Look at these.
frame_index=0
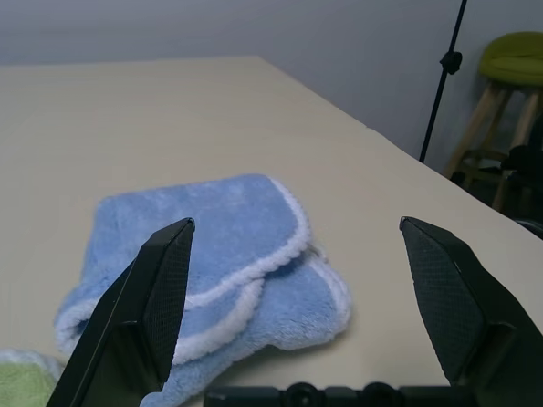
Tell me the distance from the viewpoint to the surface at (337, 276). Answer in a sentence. In camera coordinates, the surface at (337, 276) has a depth of 22.2 centimeters.
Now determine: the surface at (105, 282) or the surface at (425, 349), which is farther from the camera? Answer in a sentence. From the camera's viewpoint, the farther of the surface at (105, 282) and the surface at (425, 349) is the surface at (425, 349).
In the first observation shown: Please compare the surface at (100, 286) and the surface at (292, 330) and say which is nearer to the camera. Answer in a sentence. Between the surface at (100, 286) and the surface at (292, 330), the one more in the foreground is the surface at (100, 286).
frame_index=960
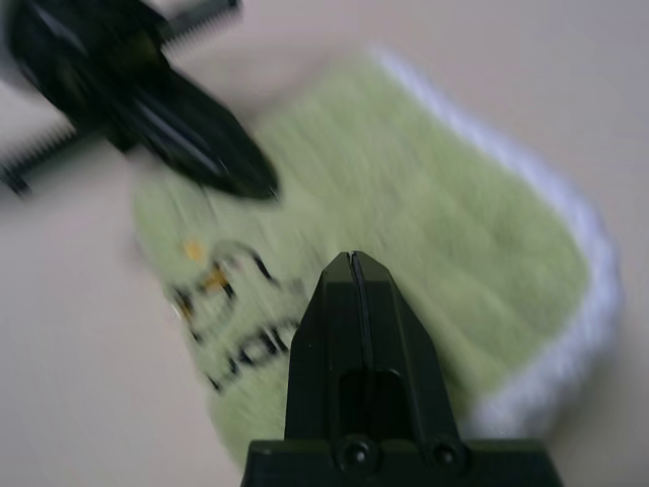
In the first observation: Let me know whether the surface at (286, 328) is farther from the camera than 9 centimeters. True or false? True
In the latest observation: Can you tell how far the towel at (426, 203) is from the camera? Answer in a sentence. The z-distance from the camera to the towel at (426, 203) is 14.8 centimeters.
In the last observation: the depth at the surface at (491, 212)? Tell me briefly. The depth of the surface at (491, 212) is 13.9 centimeters.
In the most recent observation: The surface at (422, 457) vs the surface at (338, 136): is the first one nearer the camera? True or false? True
